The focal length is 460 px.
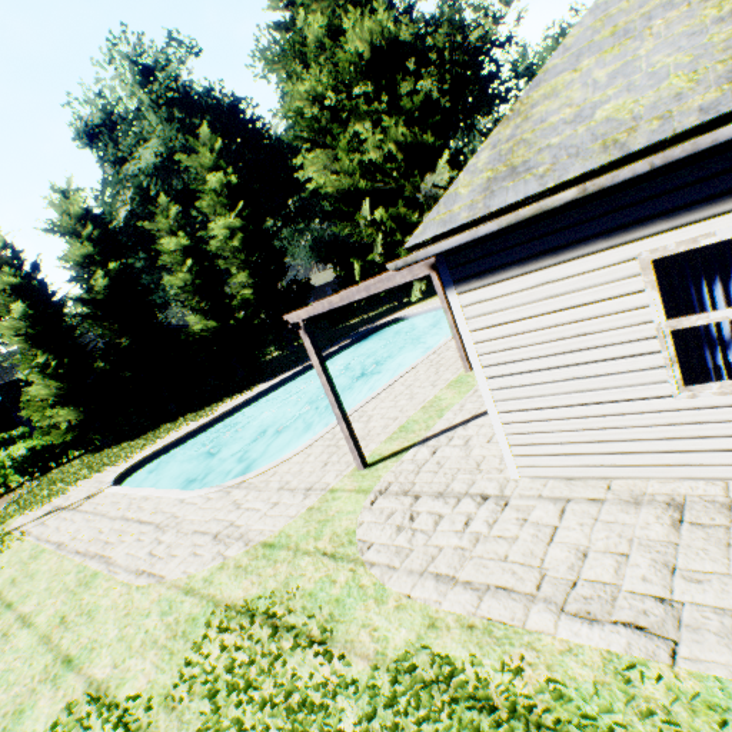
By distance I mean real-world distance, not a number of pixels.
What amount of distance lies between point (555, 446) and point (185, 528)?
24.0ft

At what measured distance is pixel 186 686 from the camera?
15.9 feet

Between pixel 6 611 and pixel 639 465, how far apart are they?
36.8 ft

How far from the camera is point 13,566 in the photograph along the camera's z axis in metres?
11.0

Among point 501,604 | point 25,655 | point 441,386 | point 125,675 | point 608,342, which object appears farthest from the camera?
point 441,386

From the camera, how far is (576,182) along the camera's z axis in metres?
4.43

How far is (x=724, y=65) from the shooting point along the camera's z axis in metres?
3.85

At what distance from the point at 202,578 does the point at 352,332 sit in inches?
993

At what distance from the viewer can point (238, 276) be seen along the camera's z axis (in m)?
32.6

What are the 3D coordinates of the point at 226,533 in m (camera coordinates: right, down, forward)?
(-2.53, 3.05, 8.17)

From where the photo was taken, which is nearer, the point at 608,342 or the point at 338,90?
the point at 608,342

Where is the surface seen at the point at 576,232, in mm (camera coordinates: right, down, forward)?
(2167, -1368, 4775)

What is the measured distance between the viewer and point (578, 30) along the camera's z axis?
5.47 metres

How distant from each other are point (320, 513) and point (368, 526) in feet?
4.08

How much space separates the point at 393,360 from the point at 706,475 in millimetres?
22960

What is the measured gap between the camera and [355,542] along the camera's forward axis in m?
6.34

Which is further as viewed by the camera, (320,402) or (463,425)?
(320,402)

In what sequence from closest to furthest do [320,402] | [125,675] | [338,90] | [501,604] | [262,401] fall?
[501,604]
[125,675]
[262,401]
[320,402]
[338,90]

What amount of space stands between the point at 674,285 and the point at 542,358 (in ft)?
4.85

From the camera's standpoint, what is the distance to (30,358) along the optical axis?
73.8 ft

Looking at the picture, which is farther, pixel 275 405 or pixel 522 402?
pixel 275 405

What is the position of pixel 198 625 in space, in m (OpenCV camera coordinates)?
(-2.19, 3.39, 5.85)

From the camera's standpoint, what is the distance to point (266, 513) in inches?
329
